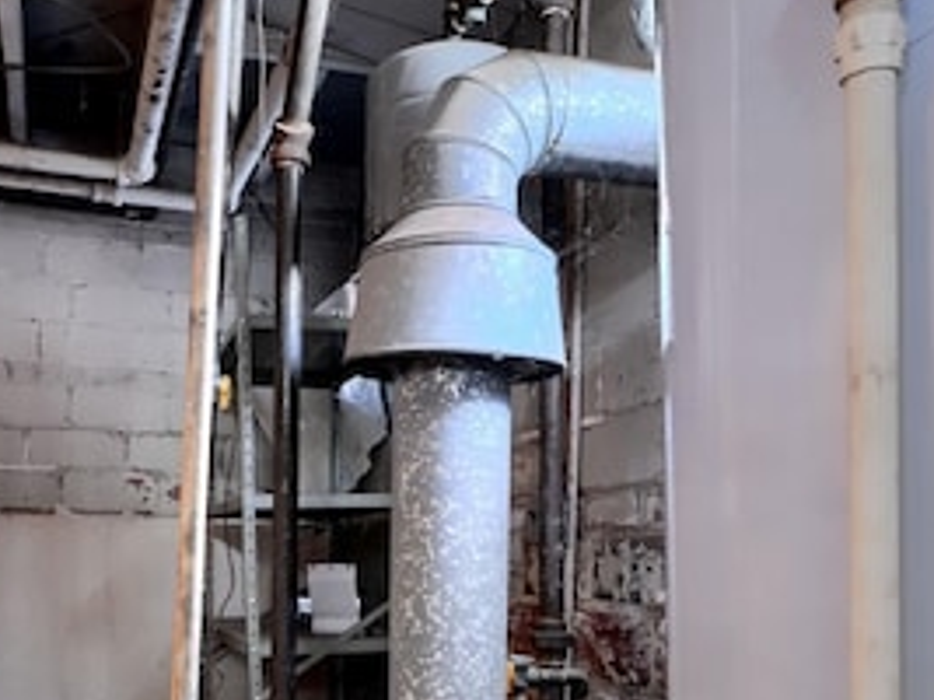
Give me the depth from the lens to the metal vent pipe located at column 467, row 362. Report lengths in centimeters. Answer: Around 147.8 centimeters
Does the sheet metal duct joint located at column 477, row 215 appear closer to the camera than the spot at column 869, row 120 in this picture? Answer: No
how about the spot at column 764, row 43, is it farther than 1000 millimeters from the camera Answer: No
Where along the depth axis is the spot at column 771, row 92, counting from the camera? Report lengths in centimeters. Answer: Around 79.8 centimeters
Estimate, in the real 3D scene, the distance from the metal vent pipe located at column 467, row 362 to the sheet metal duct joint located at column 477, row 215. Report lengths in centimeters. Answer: Around 19.1 centimeters
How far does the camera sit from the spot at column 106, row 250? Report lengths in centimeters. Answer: Around 318.8 centimeters
